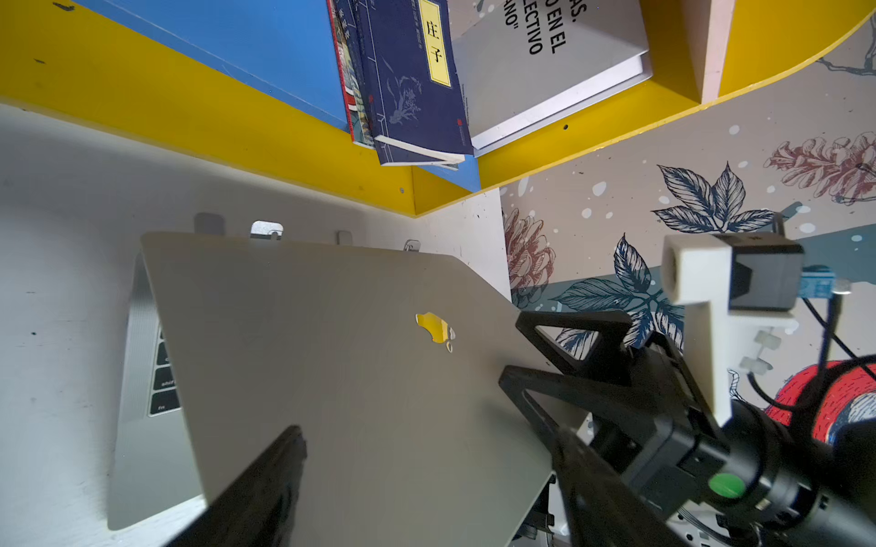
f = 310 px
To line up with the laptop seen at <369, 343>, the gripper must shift left.
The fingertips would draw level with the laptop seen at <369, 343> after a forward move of three inches.
